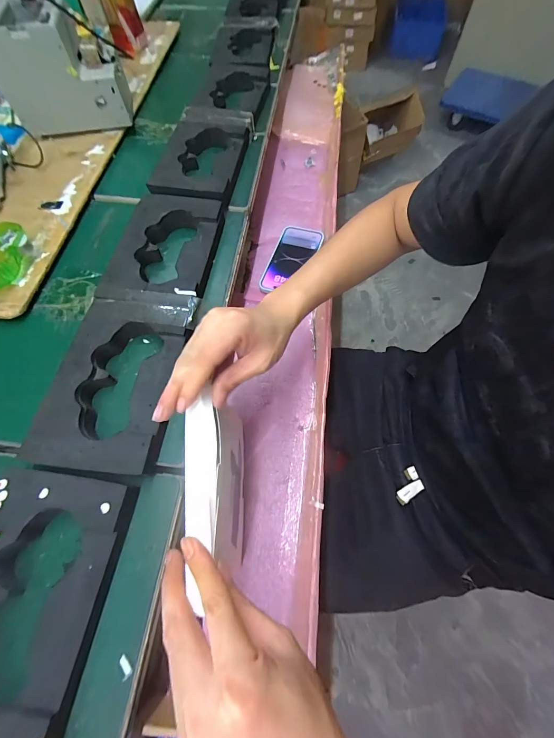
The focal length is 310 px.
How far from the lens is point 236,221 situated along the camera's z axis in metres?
0.481

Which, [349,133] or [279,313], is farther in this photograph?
[349,133]

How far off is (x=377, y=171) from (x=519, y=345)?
180.2 centimetres

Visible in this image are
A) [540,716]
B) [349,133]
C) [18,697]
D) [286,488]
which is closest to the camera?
[18,697]

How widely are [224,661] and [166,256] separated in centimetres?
45.3

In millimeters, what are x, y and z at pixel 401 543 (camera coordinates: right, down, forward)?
(171, 236, 427)

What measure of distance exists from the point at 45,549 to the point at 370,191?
76.61 inches

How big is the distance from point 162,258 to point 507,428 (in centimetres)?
46.4

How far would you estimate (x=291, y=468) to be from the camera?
419 millimetres

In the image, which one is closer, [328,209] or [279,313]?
[279,313]

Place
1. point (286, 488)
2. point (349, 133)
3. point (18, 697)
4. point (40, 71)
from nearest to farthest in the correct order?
point (18, 697), point (286, 488), point (40, 71), point (349, 133)

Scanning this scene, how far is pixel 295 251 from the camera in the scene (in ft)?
1.850

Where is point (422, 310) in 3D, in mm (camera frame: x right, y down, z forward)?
(629, -259, 1296)

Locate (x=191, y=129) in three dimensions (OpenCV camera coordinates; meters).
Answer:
(-0.155, -0.436, 0.531)

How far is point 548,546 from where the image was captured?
0.253 metres

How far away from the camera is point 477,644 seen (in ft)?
2.753

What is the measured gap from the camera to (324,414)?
0.401m

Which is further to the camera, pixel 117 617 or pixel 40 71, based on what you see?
pixel 40 71

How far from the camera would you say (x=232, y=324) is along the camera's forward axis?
26.4 cm

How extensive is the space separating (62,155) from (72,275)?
0.264m

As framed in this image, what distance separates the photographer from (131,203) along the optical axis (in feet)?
1.640

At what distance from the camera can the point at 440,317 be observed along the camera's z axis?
1.285 m

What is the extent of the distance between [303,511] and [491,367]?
27.3 cm
